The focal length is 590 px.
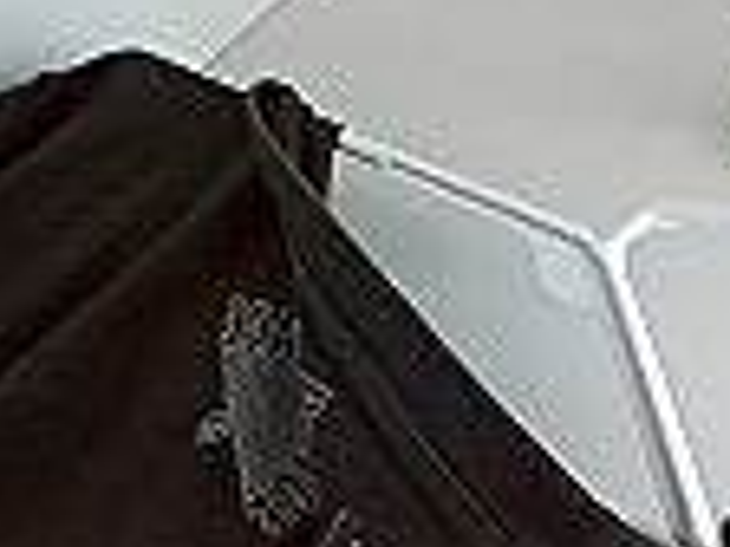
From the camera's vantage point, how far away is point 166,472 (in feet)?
0.639

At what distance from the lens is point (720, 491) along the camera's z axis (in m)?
0.180

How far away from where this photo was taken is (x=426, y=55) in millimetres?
267

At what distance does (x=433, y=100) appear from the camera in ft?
0.853

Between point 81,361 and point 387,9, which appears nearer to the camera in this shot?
point 81,361

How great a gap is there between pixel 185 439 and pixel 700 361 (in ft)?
0.587

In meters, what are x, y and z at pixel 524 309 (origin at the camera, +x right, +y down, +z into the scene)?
(0.061, 0.014, 0.217)

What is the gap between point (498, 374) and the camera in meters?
0.213

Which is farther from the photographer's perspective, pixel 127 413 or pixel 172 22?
pixel 172 22

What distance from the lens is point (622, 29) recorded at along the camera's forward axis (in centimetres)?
23.7

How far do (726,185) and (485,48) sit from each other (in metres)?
0.117

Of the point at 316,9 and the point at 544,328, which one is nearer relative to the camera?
the point at 544,328

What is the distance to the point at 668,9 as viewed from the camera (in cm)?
23.2

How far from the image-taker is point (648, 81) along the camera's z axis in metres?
0.228

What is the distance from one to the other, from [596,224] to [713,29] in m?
0.093

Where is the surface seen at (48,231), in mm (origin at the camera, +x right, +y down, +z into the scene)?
(-120, -16, 237)

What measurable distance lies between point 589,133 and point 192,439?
7.41 inches
